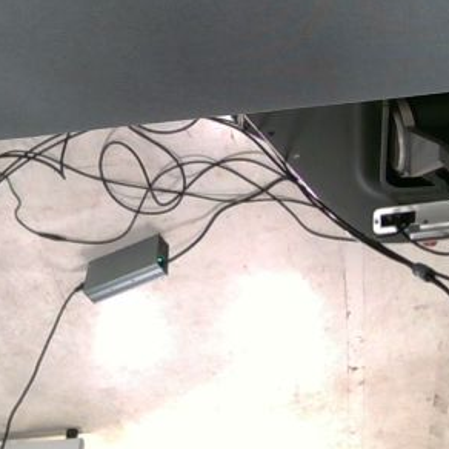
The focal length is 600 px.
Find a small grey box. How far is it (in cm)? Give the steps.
Location: (137, 263)
Edge pixels: (85, 284), (169, 251)
Span in pixels = √((169 − 85)² + (284 − 251)²) = 90 px
Actual span ≈ 23.1 cm
Depth = focal length × actual span ÷ span in pixels = 600 × 23.1 ÷ 90 = 154.0 cm
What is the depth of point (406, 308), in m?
1.706
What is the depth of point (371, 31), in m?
0.219
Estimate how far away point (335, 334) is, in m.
1.764
